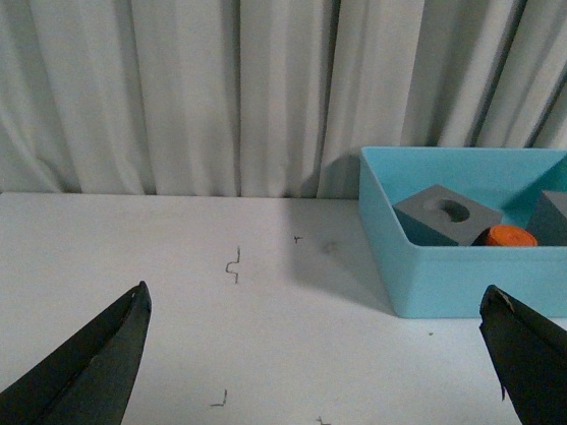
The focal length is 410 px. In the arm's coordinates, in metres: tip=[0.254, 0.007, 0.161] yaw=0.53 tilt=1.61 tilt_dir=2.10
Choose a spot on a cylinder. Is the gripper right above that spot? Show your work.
Cylinder: at (511, 238)
Spot straight below the gripper: below the picture
Gap right in the picture ≈ 0.255 m
Gap up in the picture ≈ 0.281 m
Picture right, in the arm's axes = (cos(yaw), sin(yaw)) = (cos(0.53), sin(0.53)) = (0.863, 0.506)
Picture up, in the arm's axes = (-sin(yaw), cos(yaw)) = (-0.506, 0.863)
Move = gap right × picture right + gap up × picture up = 0.255 × (0.863, 0.506) + 0.281 × (-0.506, 0.863) = (0.078, 0.372) m
Target = tip + move = (0.254, 0.007) + (0.078, 0.372) = (0.332, 0.379) m
Distance to move = √(0.078² + 0.372²) = 0.380 m
Lined up (within 0.02 m)? 0.380 ≥ 0.02, so no
